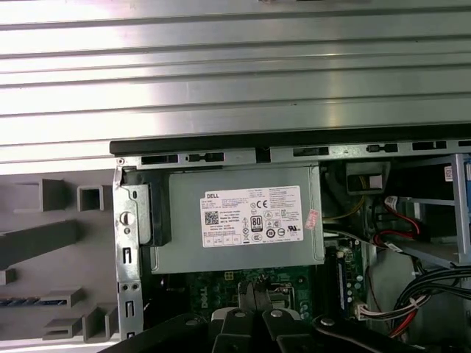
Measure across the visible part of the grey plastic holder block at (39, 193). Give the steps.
Physical size ~ 3.5 cm
Opposite edges: (39, 181), (41, 212)
Size in pixels = sqrt((41 - 39)**2 + (212 - 181)**2) = 31 px
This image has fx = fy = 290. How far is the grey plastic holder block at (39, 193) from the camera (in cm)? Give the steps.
Distance = focal length * physical size / size in pixels = 290 * 3.5 / 31 = 32.7 cm
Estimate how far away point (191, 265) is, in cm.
22.2
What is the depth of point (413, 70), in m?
0.39
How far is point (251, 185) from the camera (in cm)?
22.4
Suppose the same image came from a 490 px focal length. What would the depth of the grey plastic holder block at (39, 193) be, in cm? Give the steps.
Distance = focal length * physical size / size in pixels = 490 * 3.5 / 31 = 55.3 cm
